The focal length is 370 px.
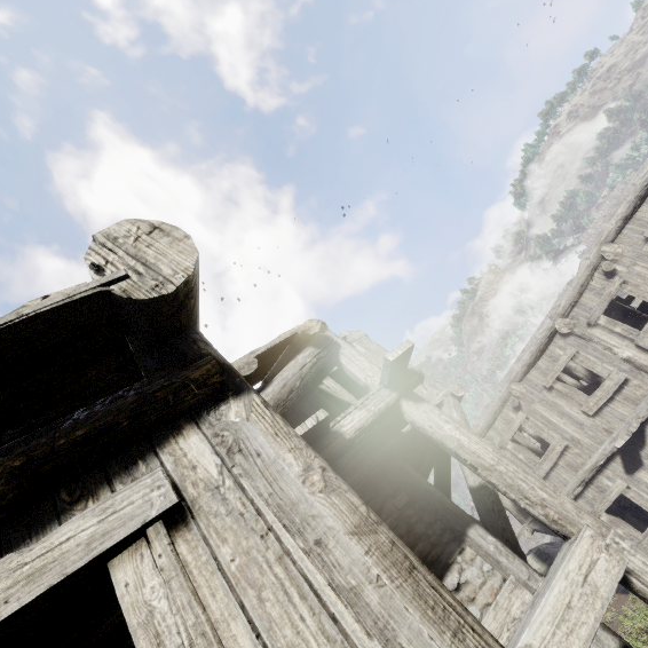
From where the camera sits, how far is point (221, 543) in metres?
1.53

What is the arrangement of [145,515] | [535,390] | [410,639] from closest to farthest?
[410,639]
[145,515]
[535,390]

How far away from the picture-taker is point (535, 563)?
14459 millimetres

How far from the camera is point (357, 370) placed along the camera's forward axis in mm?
5509

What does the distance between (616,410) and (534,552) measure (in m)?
9.03

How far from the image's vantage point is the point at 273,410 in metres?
2.08

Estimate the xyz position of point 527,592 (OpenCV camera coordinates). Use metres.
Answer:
(2.89, 3.84, 5.06)

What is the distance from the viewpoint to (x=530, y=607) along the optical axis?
3.46 m

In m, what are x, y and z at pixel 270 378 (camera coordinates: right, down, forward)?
(-1.09, 1.14, 7.48)

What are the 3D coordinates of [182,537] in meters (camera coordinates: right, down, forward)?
(-0.62, 0.93, 1.56)

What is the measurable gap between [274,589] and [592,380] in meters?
18.1

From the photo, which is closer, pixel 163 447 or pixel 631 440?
pixel 163 447

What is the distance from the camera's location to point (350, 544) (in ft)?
4.69

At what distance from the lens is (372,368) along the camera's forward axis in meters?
5.47

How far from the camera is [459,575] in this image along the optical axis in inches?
209

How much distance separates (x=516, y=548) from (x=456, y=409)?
262 cm

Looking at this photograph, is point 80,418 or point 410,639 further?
point 80,418

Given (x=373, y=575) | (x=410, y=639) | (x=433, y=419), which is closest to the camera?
(x=410, y=639)

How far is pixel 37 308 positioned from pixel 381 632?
1938mm

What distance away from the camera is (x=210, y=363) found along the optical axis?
7.13ft

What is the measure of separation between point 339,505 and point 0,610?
4.28 ft

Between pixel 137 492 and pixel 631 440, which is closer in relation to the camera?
pixel 137 492

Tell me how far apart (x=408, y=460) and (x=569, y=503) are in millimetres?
4805
